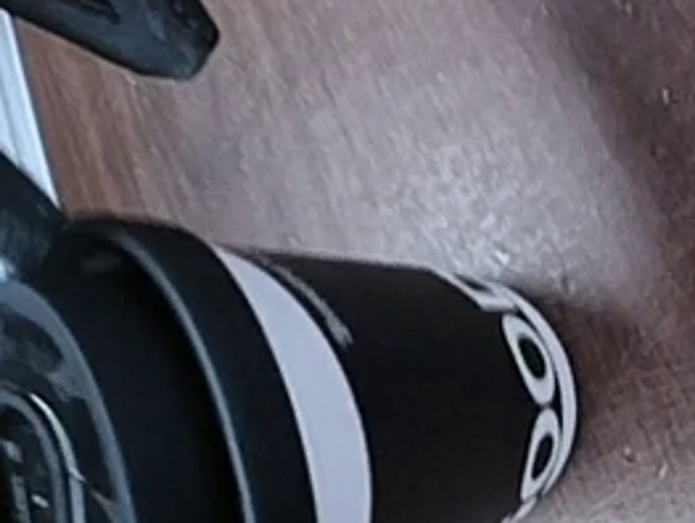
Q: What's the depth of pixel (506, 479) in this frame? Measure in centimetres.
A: about 16.9 centimetres
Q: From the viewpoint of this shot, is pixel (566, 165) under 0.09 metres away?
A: no
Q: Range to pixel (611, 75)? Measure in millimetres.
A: about 206 millimetres
